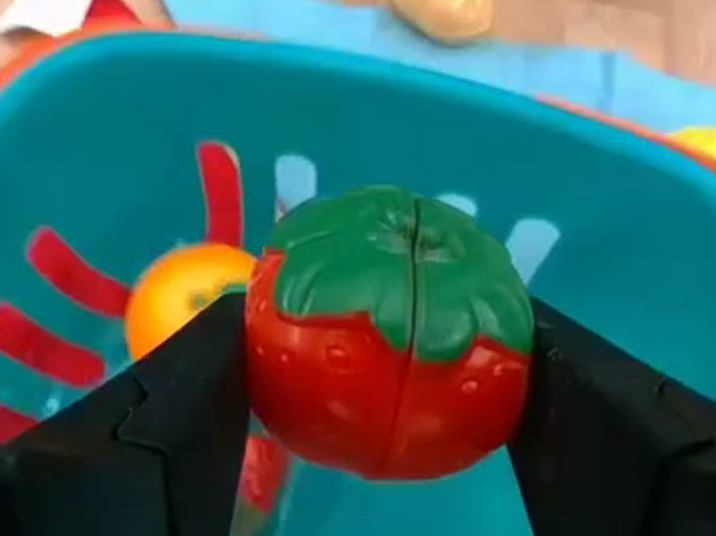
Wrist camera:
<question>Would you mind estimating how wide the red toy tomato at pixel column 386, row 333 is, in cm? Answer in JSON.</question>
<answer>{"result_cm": 3.8}</answer>
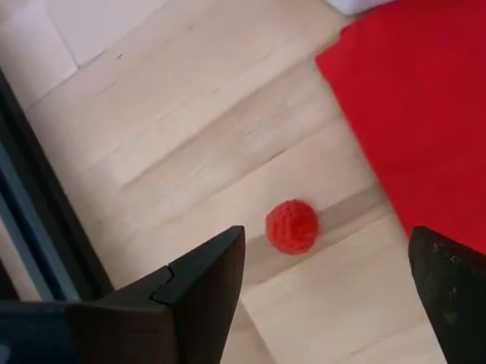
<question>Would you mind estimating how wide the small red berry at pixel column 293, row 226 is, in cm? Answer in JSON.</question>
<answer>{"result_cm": 2.3}</answer>
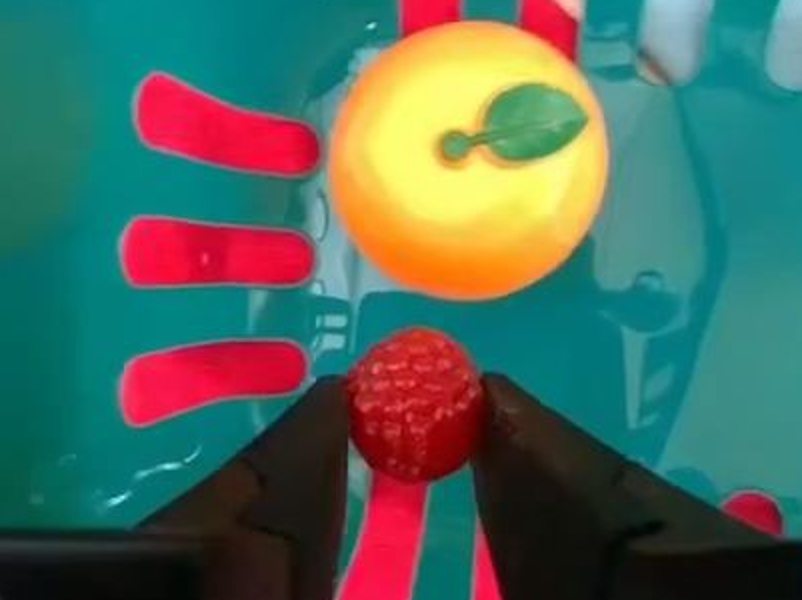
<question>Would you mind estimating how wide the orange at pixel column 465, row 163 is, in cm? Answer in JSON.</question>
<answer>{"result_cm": 4.8}</answer>
